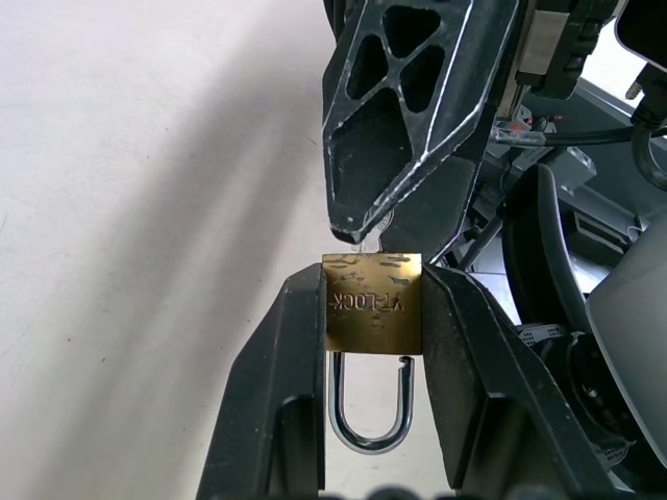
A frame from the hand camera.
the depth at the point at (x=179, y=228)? 21.4cm
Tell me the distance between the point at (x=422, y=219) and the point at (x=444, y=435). 5.3cm
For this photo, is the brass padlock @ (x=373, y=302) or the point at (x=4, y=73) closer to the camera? the brass padlock @ (x=373, y=302)
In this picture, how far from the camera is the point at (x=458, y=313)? 7.2cm
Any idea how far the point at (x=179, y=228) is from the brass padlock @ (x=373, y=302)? 15.5cm
